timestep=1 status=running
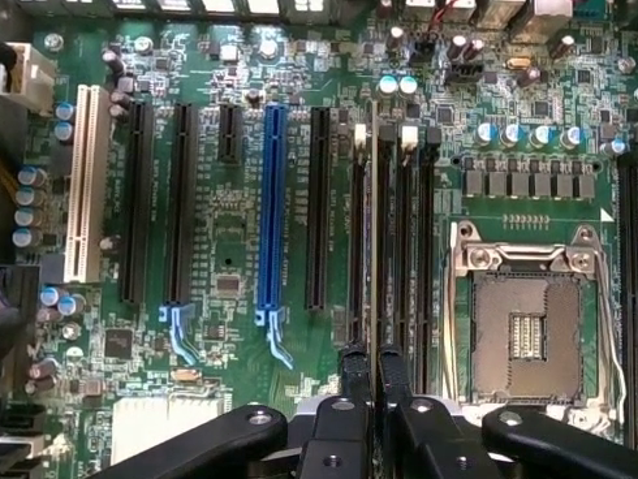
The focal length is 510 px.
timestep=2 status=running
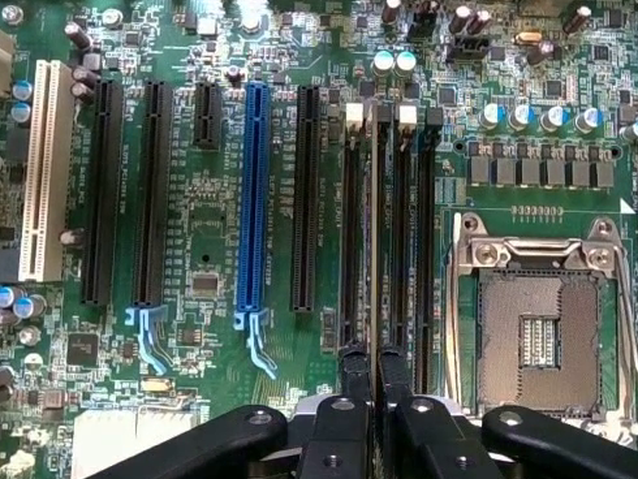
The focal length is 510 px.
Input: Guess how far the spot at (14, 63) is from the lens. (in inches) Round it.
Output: Maybe 8 inches.
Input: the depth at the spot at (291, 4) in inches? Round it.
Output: Somewhere near 8 inches.
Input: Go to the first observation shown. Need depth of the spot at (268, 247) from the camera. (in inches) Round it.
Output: Somewhere near 9 inches.
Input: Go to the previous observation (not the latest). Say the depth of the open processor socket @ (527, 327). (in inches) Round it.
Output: I'd say 9 inches.
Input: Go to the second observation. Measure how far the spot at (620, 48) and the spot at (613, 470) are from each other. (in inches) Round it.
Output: Estimated: 8 inches.
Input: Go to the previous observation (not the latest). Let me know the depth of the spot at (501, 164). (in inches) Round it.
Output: It's 9 inches away.
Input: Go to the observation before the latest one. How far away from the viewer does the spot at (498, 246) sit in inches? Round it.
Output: Around 9 inches.
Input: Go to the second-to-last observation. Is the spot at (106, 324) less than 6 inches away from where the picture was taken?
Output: No.
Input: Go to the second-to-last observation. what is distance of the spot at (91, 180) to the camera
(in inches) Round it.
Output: 9 inches.
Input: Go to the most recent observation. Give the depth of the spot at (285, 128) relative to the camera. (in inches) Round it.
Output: I'd say 8 inches.
